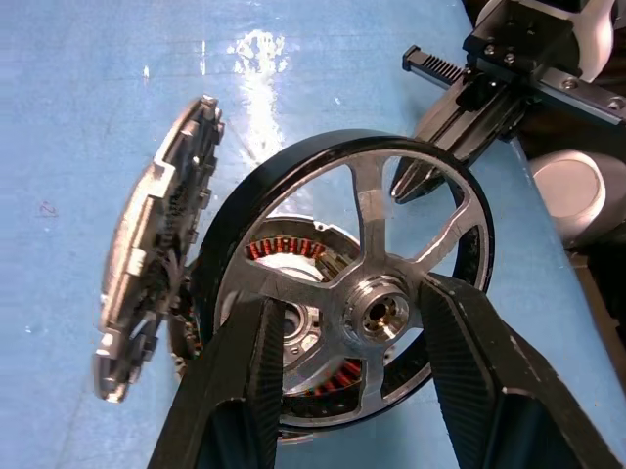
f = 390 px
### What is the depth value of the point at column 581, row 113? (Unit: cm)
16.5

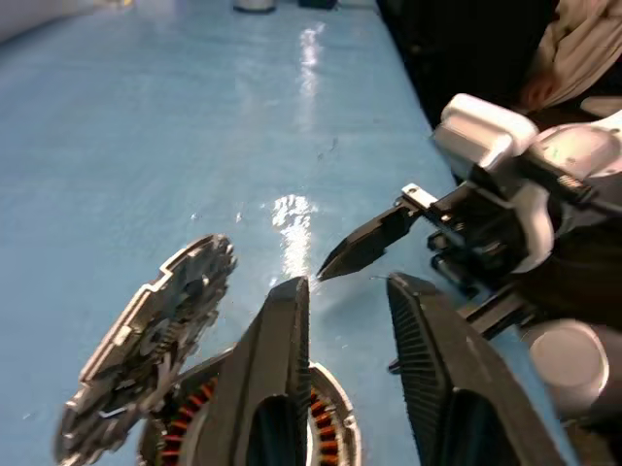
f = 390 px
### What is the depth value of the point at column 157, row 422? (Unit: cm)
16.4

